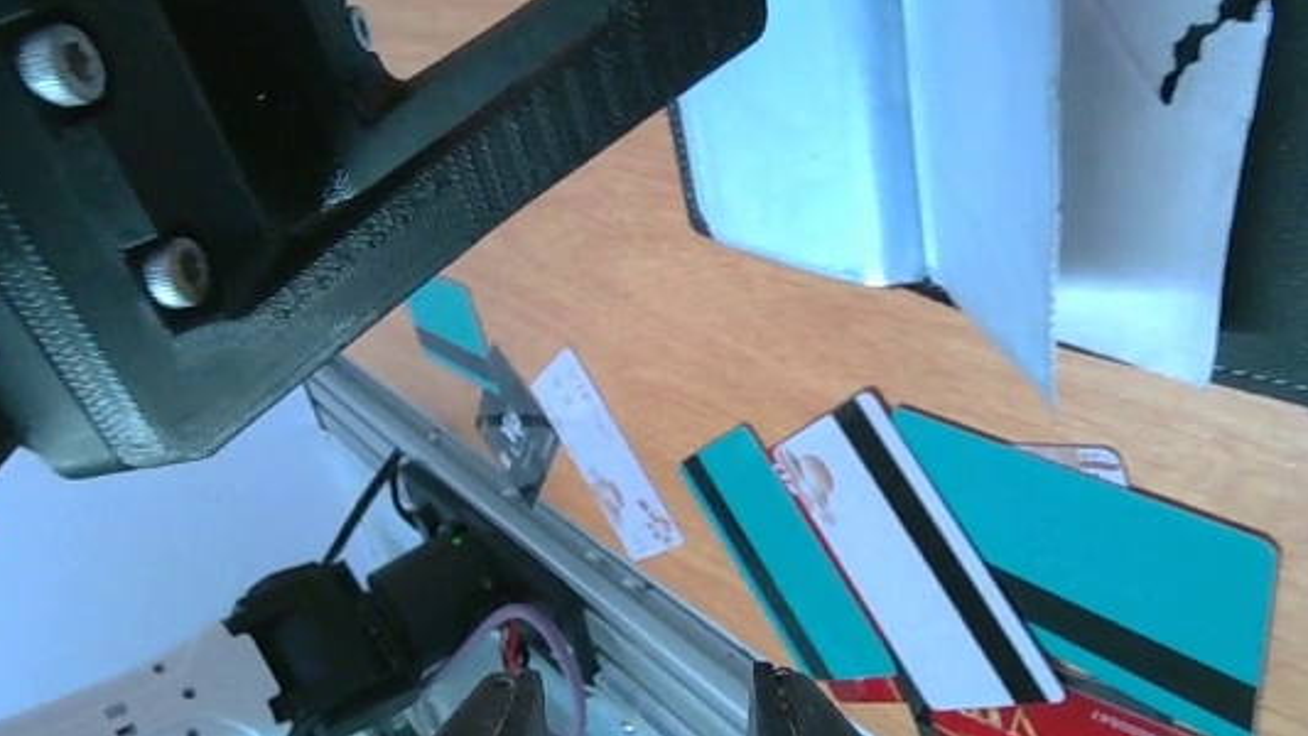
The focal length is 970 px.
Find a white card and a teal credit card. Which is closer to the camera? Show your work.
White card: at (595, 445), depth: about 38.3 cm
Teal credit card: at (1147, 592), depth: about 19.3 cm
Depths: 19.3 < 38.3
Closer to the camera: teal credit card
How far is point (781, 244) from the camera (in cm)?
21.6
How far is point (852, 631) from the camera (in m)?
0.289
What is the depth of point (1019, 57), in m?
0.146
